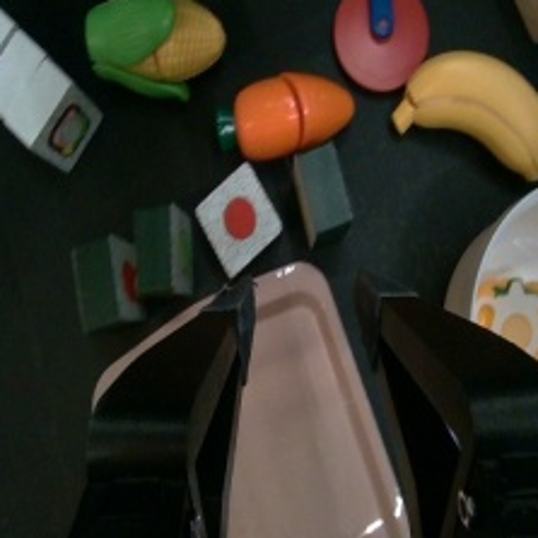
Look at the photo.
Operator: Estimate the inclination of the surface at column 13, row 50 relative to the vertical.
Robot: approximately 88°
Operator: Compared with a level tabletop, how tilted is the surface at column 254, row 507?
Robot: approximately 0°
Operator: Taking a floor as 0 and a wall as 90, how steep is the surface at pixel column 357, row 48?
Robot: approximately 6°
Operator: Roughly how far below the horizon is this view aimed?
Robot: approximately 83°
